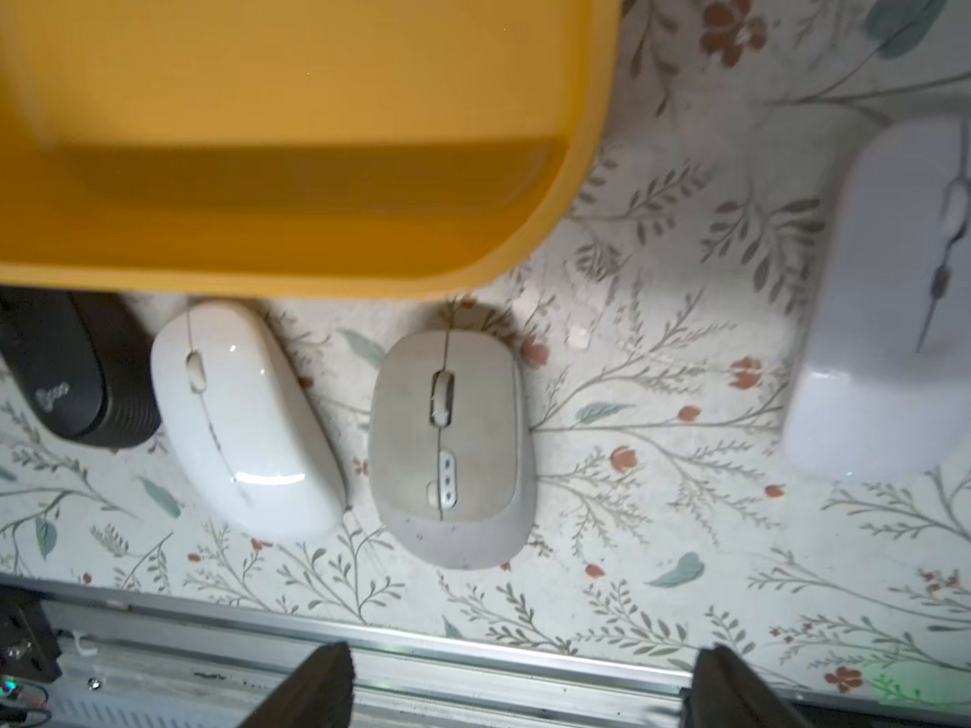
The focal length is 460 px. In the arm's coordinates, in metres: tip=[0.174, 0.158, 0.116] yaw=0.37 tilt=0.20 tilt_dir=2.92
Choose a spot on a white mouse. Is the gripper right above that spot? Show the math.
White mouse: pixel (917, 302)
Spot straight below the gripper: (577, 435)
Gap right in the image ≈ 0.103 m
Gap up in the image ≈ 0.061 m
Image right, in the arm's axes = (cos(yaw), sin(yaw)) = (cos(0.37), sin(0.37)) = (0.932, 0.362)
Image up, in the arm's axes = (-sin(yaw), cos(yaw)) = (-0.362, 0.932)
Move = gap right × image right + gap up × image up = 0.103 × (0.932, 0.362) + 0.061 × (-0.362, 0.932) = (0.074, 0.094) m
New position = tip + move = (0.174, 0.158) + (0.074, 0.094) = (0.248, 0.252) m
Length of the move = √(0.074² + 0.094²) = 0.120 m
Lined up (within 0.02 m)? 0.120 ≥ 0.02, so no
